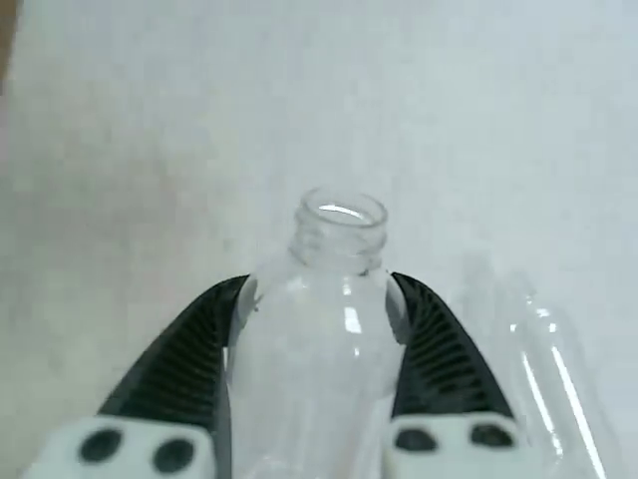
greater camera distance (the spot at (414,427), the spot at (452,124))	the spot at (452,124)
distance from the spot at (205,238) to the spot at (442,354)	16.2 cm
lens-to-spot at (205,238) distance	23.3 cm
